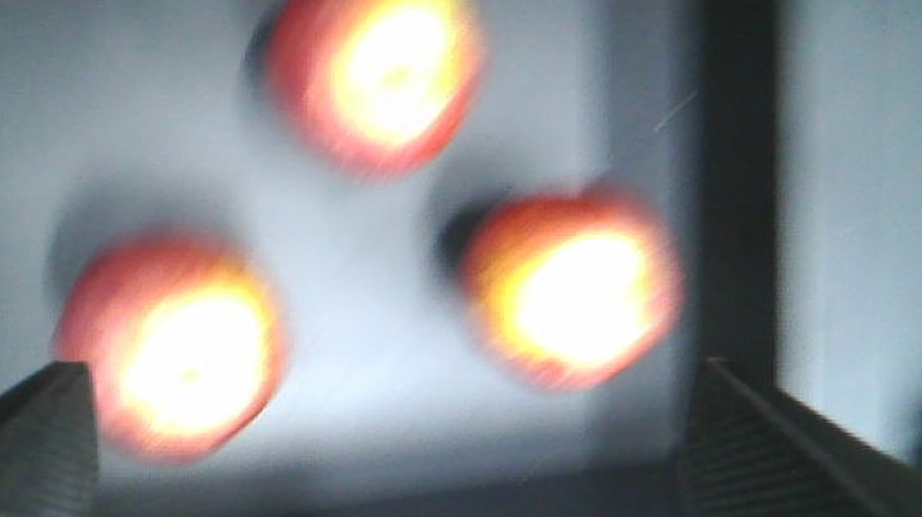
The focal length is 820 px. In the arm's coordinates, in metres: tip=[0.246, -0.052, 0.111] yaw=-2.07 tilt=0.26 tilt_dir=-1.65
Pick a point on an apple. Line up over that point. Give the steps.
Apple: pixel (171, 321)
Spot straight below the gripper: (251, 151)
Gap right in the image ≈ -0.032 m
Gap up in the image ≈ -0.033 m
Image right, in the arm's axes = (cos(yaw), sin(yaw)) = (cos(-2.07), sin(-2.07)) = (-0.479, -0.878)
Image up, in the arm's axes = (-sin(yaw), cos(yaw)) = (0.878, -0.479)
Move = gap right * image right + gap up * image up = -0.032 * (-0.479, -0.878) + (-0.033) * (0.878, -0.479) = (-0.014, 0.044) m
New position = tip + move = (0.246, -0.052) + (-0.014, 0.044) = (0.232, -0.008) m
Length of the move = sqrt((-0.014)^2 + 0.044^2) = 0.046 m
Lined up before moving (within 0.02 m)? 0.046 >= 0.02, so no
